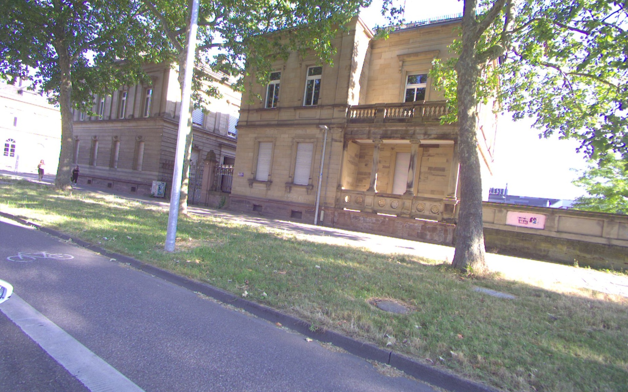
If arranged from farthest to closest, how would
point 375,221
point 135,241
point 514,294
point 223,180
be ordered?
point 223,180, point 375,221, point 135,241, point 514,294

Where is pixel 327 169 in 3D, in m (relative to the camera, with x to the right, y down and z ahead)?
(0.56, -1.61, 15.37)

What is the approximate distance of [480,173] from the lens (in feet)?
23.3

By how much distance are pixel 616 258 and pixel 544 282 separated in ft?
17.7

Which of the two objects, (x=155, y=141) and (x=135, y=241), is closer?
(x=135, y=241)

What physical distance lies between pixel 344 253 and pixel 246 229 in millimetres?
4011

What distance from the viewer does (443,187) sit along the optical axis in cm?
1441

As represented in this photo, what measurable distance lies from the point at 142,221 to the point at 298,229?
541 cm

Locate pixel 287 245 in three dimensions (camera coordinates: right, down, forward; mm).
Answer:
(-715, 1009, 8387)

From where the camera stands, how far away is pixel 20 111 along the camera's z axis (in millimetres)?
48390

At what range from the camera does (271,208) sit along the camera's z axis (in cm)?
1703

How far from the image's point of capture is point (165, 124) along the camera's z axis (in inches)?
888

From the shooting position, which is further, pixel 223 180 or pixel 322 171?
pixel 223 180

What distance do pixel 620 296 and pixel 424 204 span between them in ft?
23.5

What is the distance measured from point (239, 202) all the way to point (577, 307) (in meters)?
15.6

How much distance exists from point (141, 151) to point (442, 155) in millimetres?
21218

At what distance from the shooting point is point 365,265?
22.7 ft

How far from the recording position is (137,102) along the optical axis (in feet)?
80.8

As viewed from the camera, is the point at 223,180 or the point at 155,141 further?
the point at 223,180

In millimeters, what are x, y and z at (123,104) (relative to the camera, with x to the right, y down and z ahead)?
(-15517, -7858, 26155)

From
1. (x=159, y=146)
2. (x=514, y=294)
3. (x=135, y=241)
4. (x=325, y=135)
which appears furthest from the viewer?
(x=159, y=146)

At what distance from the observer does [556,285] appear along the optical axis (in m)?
6.87

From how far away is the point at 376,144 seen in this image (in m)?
14.3
